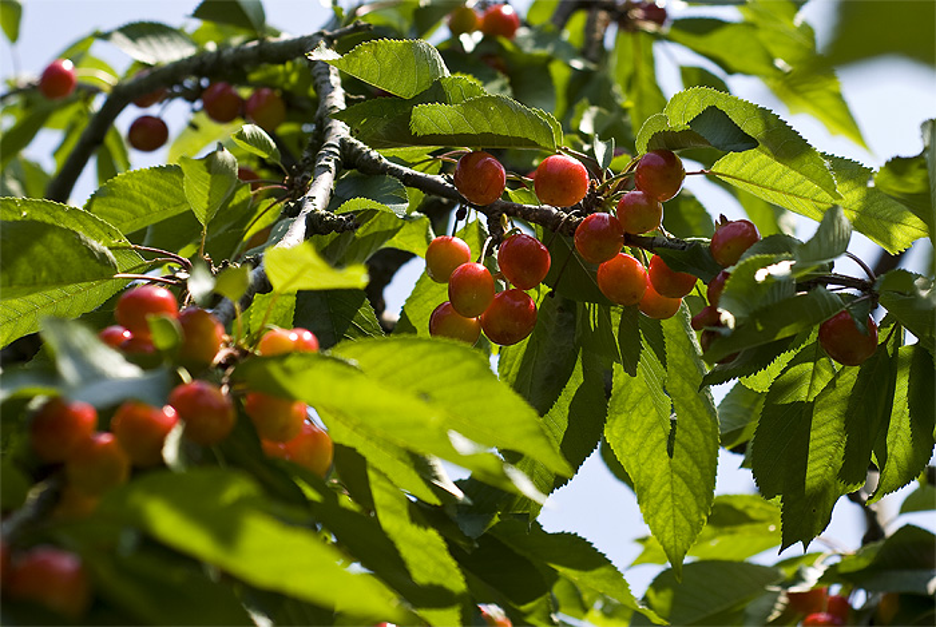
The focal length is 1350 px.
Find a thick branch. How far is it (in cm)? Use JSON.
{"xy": [174, 78], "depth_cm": 72.9}
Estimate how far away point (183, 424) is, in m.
0.35
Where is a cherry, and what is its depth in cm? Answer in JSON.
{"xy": [51, 580], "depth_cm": 31.0}
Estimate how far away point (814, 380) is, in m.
0.49
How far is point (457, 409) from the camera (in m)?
0.36
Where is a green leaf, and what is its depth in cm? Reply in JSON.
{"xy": [248, 538], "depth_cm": 30.7}
